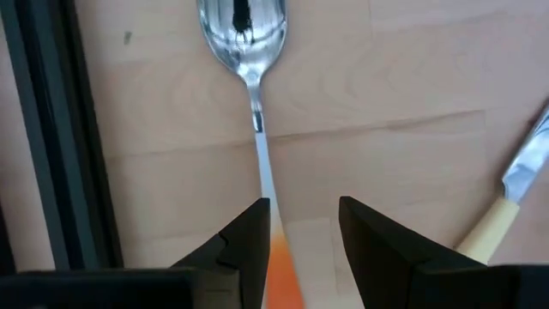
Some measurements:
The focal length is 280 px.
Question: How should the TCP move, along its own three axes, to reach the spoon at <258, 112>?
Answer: 0.8 inches to the left; 1.1 inches up; 2.0 inches forward

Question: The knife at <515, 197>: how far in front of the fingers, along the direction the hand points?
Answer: 1.9 inches

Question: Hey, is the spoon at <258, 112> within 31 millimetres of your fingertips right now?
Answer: No

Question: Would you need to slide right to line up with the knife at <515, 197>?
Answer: Yes

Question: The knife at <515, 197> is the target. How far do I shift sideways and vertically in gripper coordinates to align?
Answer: 5.1 inches to the right; 0.9 inches down

